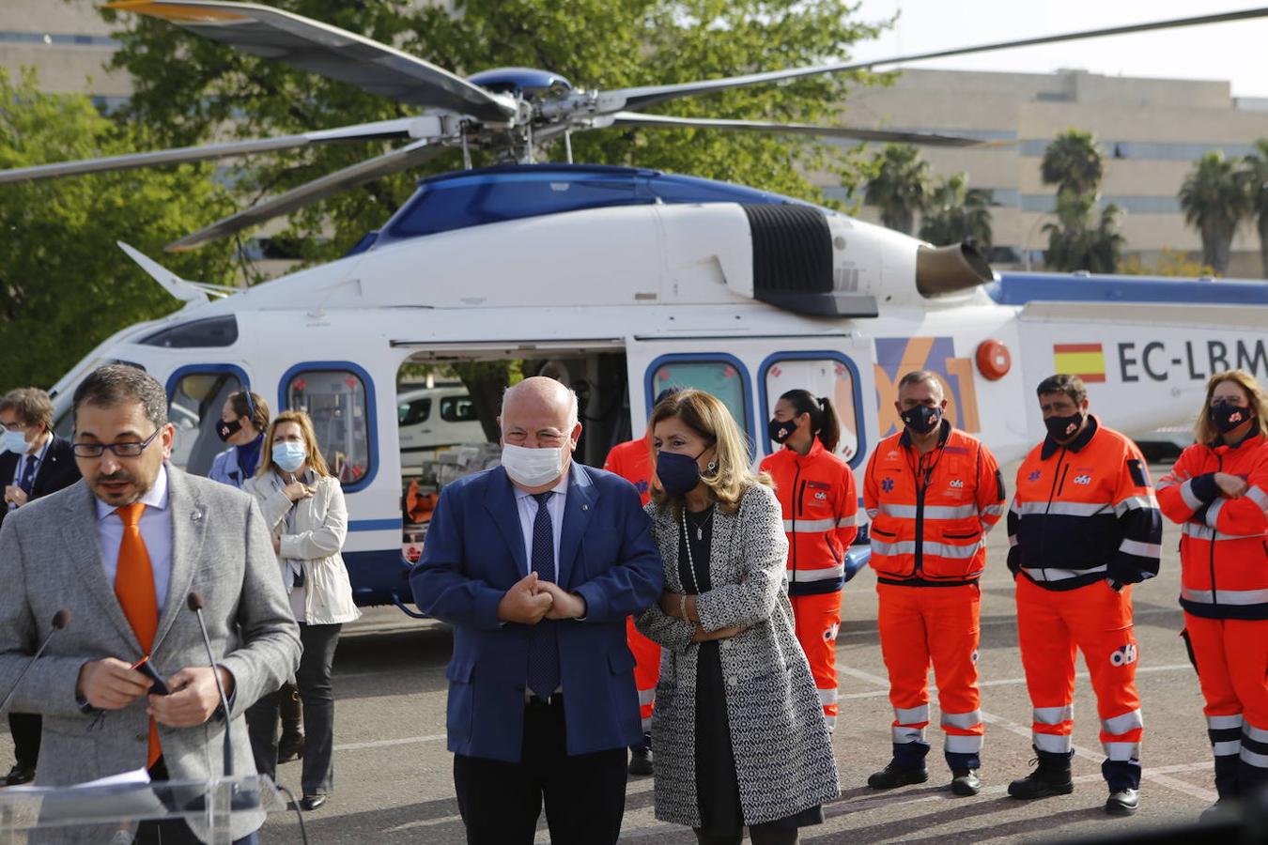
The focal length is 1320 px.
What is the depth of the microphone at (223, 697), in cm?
283.0
